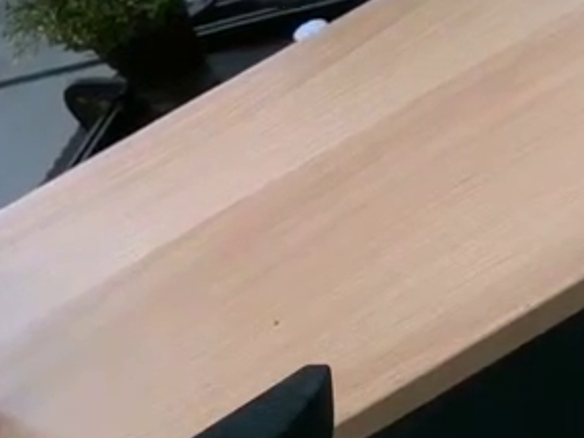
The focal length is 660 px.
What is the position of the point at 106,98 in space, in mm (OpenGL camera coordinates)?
(-170, 112, -683)

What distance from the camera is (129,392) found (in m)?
0.20

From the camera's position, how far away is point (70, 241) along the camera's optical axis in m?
0.28

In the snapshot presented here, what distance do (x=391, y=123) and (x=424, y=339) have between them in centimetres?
9.8

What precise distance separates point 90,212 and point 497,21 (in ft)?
0.59

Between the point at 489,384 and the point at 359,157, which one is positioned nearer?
the point at 359,157

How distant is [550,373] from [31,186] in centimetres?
267.5

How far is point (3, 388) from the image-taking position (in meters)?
0.23

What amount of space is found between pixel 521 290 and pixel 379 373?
4.2 cm

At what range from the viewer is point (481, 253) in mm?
175

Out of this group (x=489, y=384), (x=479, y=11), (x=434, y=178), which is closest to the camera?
(x=434, y=178)

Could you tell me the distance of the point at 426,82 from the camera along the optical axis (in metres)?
0.25

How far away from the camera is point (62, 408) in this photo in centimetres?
20.8

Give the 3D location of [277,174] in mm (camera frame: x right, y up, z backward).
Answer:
(-4, 16, -247)

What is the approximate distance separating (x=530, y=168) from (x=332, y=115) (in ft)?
0.30

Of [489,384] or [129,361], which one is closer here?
[129,361]

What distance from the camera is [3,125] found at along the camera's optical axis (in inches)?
127.77

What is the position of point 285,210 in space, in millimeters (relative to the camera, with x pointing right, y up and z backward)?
(-1, 2, -228)

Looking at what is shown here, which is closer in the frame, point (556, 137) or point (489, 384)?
point (556, 137)

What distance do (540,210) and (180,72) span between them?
0.50 m

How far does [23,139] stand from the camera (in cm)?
305.5

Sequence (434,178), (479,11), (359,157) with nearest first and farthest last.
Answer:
(434,178)
(359,157)
(479,11)

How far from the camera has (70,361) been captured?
0.22 meters
